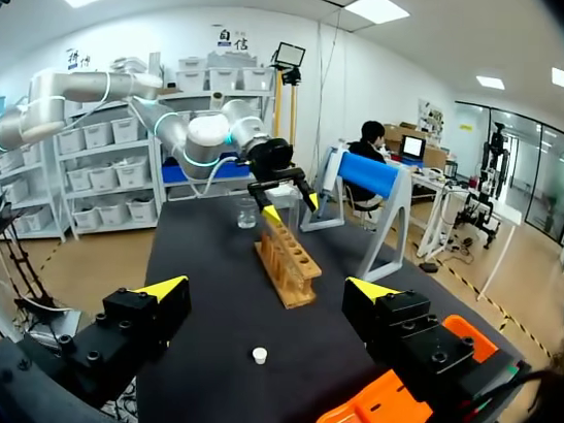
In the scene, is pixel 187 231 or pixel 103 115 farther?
pixel 103 115

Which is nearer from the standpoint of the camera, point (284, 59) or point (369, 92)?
point (284, 59)

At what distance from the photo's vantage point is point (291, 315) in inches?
15.54

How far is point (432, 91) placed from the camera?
3.447 m

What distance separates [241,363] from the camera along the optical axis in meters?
0.287

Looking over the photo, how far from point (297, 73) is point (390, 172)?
1.962 meters

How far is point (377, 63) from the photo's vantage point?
274.4cm

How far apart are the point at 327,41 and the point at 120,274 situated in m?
3.666

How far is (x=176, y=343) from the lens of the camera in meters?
0.302

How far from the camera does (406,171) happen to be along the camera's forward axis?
1.266 ft

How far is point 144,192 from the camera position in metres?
2.048

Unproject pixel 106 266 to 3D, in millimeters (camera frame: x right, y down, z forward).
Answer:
(-1530, 509, 1412)

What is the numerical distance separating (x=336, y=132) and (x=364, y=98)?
2.613ft

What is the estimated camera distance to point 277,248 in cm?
50.1

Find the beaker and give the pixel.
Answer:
[246, 213]

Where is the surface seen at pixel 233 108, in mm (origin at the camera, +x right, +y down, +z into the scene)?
(-131, -284, 544)

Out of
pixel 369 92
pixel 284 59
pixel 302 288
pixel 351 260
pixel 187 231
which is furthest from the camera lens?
pixel 369 92

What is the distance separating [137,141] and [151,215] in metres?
0.744
